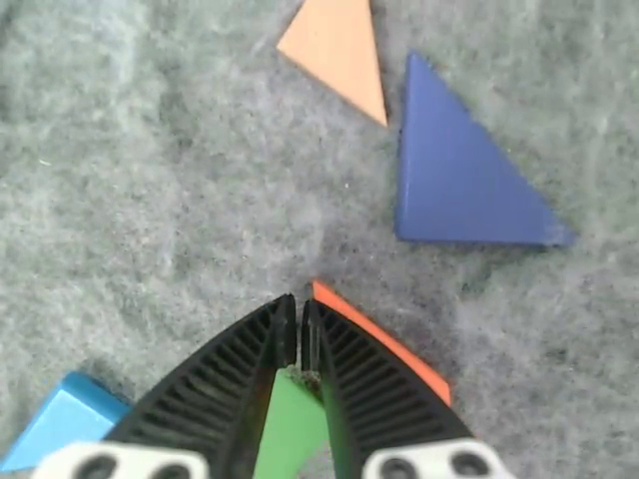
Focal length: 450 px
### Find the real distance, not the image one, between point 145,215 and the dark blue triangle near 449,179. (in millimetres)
84

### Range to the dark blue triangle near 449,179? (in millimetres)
118

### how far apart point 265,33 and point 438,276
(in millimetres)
82

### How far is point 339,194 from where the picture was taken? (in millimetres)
126

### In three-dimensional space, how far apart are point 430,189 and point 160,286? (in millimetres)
81

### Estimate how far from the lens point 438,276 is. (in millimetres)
130

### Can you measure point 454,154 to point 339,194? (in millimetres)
32

